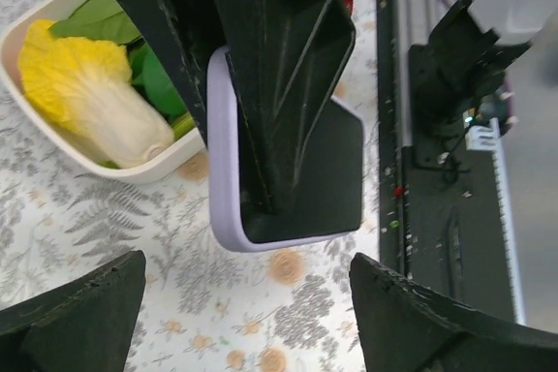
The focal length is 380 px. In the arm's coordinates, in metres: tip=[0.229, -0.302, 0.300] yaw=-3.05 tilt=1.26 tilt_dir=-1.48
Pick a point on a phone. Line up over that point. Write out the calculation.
Phone: at (324, 213)
Spot straight below the gripper: (244, 261)
Offset right in the picture ≈ 0.039 m
Offset up in the picture ≈ 0.033 m
Picture right, in the arm's axes = (cos(yaw), sin(yaw)) = (cos(-3.05), sin(-3.05)) = (-0.996, -0.091)
Picture up, in the arm's axes = (-sin(yaw), cos(yaw)) = (0.091, -0.996)
Move = offset right × picture right + offset up × picture up = 0.039 × (-0.996, -0.091) + 0.033 × (0.091, -0.996) = (-0.036, -0.036) m
Goal = tip + move = (0.229, -0.302) + (-0.036, -0.036) = (0.193, -0.338) m
Length of the move = √((-0.036)² + (-0.036)²) = 0.051 m
Lined up before the move (within 0.02 m)? 0.051 ≥ 0.02, so no
